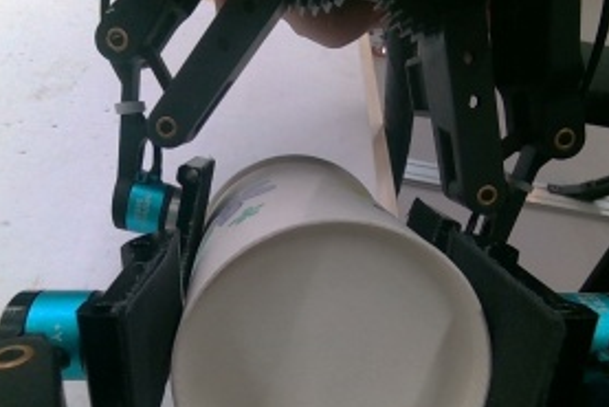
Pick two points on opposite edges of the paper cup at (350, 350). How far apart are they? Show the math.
Actual span ≈ 5.3 cm
Opposite edges: (185, 304), (486, 388)
Span in the image = √((486 − 185)² + (388 − 304)²) = 313 px
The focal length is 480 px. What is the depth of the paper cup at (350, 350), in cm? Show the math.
Depth = focal length × actual span ÷ span in the image = 480 × 5.3 ÷ 313 = 8.1 cm
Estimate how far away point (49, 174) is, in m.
0.260
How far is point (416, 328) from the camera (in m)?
0.080
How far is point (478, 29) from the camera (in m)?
0.109
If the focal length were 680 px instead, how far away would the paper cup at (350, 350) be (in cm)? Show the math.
Depth = focal length × actual span ÷ span in the image = 680 × 5.3 ÷ 313 = 11.5 cm
